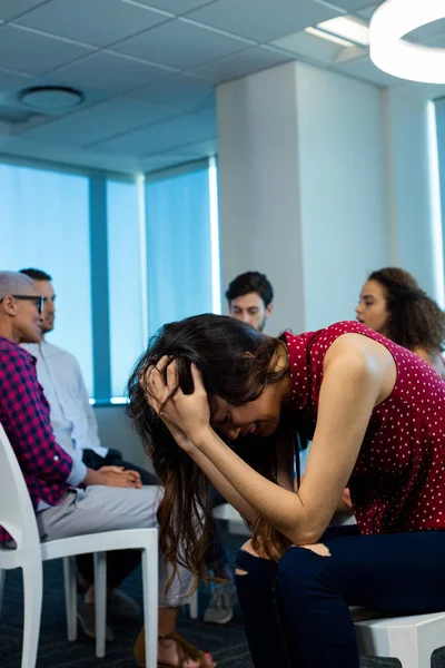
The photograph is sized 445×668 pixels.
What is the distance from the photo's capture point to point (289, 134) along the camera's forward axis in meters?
5.23

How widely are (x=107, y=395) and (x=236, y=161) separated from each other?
275 centimetres

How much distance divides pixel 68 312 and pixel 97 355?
1.47 feet

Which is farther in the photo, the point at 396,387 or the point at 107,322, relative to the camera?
the point at 107,322

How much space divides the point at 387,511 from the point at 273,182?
3899 mm

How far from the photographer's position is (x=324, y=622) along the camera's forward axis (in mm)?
1423

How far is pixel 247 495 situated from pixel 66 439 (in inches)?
81.3

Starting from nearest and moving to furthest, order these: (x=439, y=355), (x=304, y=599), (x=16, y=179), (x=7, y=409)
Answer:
(x=304, y=599) < (x=7, y=409) < (x=439, y=355) < (x=16, y=179)

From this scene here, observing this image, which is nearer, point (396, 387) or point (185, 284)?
point (396, 387)

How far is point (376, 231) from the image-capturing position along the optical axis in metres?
5.67

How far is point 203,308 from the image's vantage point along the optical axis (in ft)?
24.4

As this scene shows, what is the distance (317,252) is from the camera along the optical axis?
17.3ft

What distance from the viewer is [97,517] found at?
266cm

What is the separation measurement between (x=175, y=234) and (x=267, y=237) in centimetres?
232

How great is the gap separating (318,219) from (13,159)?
9.94 ft

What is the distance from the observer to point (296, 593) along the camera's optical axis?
1.44 metres

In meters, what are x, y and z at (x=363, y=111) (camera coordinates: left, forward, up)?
(-0.89, 5.61, 1.41)

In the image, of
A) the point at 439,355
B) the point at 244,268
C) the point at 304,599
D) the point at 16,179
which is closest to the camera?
the point at 304,599

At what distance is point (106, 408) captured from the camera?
7.34 m

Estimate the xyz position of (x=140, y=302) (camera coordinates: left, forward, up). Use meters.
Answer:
(0.74, 7.95, 0.29)

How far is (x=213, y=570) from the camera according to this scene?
3.44 metres

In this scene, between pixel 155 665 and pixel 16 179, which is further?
pixel 16 179

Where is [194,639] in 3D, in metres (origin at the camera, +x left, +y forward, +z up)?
(0.10, 3.10, -1.07)
